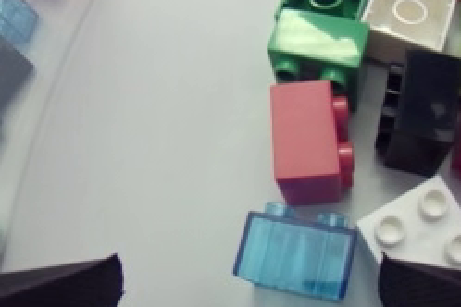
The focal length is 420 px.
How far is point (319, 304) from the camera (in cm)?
13.4
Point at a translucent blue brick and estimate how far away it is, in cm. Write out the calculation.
Location: (297, 250)
Opposite edges: (241, 239), (350, 261)
Apparent span = √((350 − 241)² + (261 − 239)²) = 111 px
Physical span ≈ 3.1 cm
Depth = focal length × physical span / apparent span = 420 × 3.1 / 111 = 11.7 cm
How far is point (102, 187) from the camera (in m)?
0.17
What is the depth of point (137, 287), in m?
0.15
